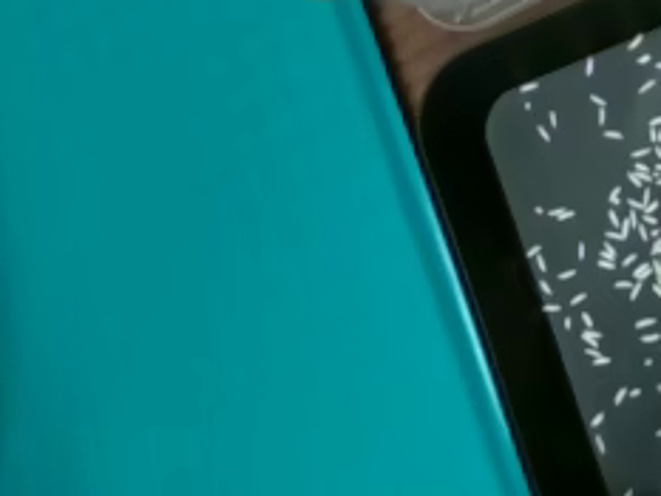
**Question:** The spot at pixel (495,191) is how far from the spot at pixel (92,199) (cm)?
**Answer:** 18.8 cm or so.

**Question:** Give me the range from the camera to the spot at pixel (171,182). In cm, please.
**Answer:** Its depth is about 39.8 cm.

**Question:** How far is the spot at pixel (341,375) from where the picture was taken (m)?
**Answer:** Approximately 0.365 m.

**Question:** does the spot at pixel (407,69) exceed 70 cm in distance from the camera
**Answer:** no

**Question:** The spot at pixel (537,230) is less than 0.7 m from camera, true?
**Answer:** yes

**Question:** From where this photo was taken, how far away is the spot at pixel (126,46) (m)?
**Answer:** Looks like 0.406 m.

